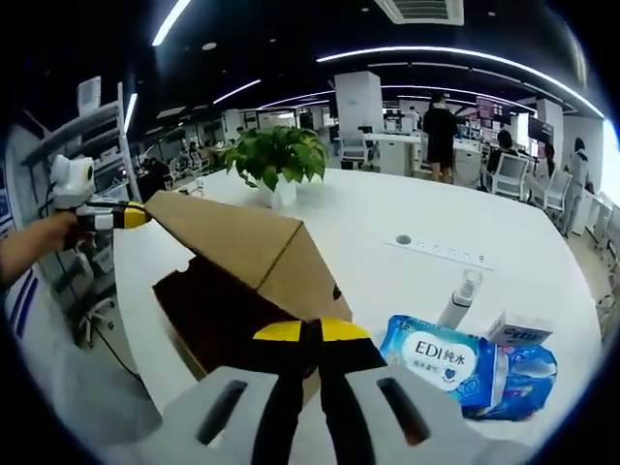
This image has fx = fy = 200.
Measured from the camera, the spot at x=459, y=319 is 19.8 centimeters away.
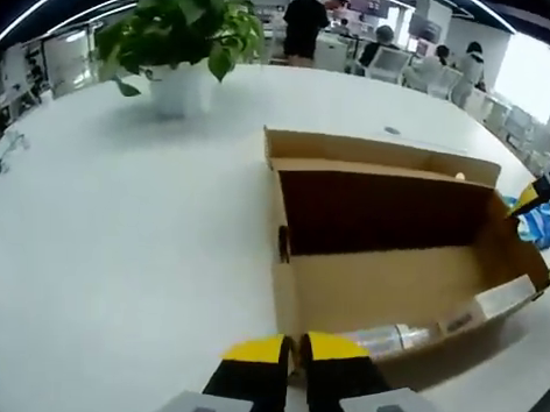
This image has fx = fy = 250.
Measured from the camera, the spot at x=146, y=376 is 14.8 centimeters away.
